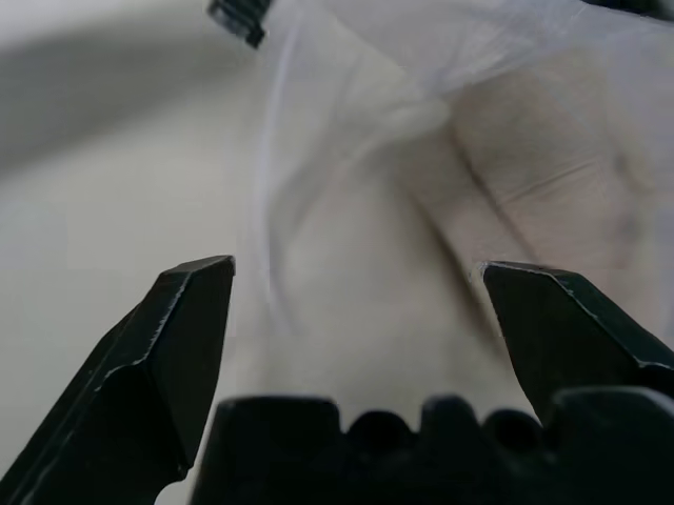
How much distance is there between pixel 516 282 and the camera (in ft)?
0.280

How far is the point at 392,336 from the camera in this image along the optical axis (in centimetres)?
17.0

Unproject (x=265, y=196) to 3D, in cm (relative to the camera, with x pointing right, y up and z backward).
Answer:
(-3.0, 2.5, -18.8)

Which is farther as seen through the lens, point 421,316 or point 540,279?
point 421,316

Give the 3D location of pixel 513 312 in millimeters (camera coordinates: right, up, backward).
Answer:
(38, -13, -87)

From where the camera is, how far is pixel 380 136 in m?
0.228

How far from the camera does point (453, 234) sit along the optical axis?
7.99 inches

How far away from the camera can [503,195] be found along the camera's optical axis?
21.7 cm

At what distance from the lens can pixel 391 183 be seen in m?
0.212

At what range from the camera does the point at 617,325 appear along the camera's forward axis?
0.205 feet

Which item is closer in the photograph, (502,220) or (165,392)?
(165,392)

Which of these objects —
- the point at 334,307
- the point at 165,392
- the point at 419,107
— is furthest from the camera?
the point at 419,107

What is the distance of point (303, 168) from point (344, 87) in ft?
0.227

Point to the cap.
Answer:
(547, 189)

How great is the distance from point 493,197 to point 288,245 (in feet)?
0.368

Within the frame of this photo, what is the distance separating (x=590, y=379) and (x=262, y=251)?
13.1 centimetres

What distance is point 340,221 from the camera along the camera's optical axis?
19.3 cm

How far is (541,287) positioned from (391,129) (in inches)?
6.79
